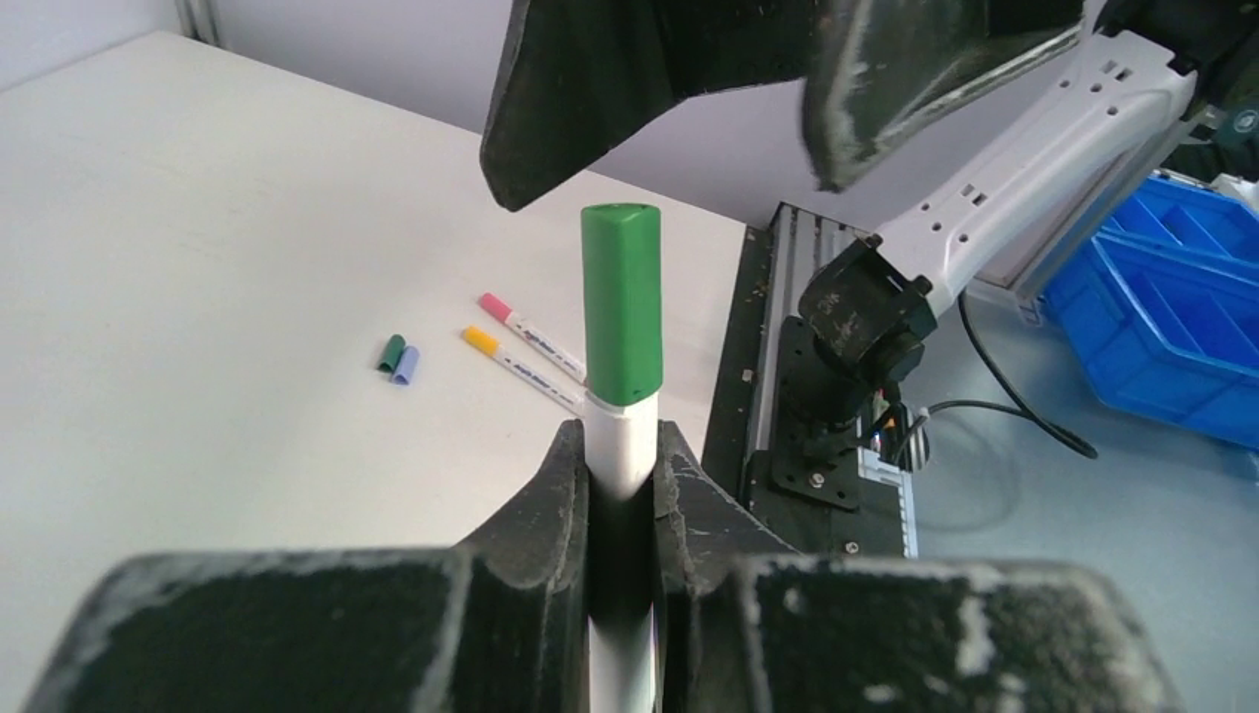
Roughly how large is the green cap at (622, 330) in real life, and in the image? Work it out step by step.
True size ≈ 3.2 cm
Edges: (620, 204), (624, 404)
Size in the image = √((624 − 620)² + (404 − 204)²) = 200 px
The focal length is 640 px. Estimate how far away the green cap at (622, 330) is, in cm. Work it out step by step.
Distance = focal length × true size ÷ size in the image = 640 × 3.2 ÷ 200 = 10.2 cm
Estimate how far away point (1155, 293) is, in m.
0.697
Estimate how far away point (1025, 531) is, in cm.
50.3
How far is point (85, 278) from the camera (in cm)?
45.9
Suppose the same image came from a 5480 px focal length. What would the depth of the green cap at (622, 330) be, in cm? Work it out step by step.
Distance = focal length × true size ÷ size in the image = 5480 × 3.2 ÷ 200 = 87.7 cm
